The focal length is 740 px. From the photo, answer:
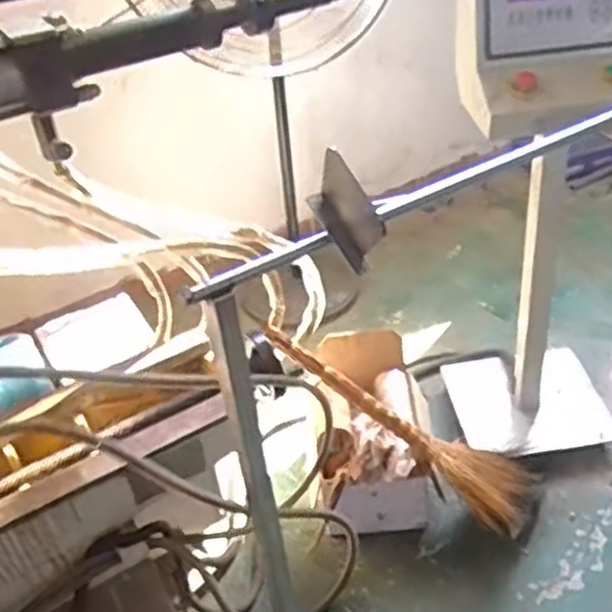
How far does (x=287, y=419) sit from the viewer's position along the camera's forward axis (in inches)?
76.83

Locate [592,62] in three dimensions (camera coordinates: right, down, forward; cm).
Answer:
(56.4, -48.1, 143.2)

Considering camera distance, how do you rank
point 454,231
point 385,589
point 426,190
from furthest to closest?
point 454,231 → point 385,589 → point 426,190

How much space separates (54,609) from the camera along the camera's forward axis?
1298 mm

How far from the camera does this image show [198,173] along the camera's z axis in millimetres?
2262

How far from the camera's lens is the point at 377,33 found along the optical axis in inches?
93.51

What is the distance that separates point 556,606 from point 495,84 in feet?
3.683

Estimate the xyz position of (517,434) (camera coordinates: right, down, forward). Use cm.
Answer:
(55.8, 33.9, 192.6)

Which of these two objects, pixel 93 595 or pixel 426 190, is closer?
pixel 426 190

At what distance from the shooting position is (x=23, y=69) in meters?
0.967

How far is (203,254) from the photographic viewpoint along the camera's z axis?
151.2 centimetres

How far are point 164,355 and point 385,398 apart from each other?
0.647 metres

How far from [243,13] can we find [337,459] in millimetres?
1000

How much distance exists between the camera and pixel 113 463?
1.237m

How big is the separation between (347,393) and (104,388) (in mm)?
538

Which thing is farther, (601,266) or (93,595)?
(601,266)

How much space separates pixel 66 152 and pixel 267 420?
41.07 inches

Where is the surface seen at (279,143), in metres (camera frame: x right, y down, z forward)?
(-0.081, -0.493, 2.242)

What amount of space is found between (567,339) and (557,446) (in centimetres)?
59.8

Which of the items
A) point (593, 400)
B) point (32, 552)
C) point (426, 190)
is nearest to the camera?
point (426, 190)

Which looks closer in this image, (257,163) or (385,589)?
(385,589)

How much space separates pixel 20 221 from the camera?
1388mm

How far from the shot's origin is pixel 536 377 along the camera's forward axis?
1.913 metres
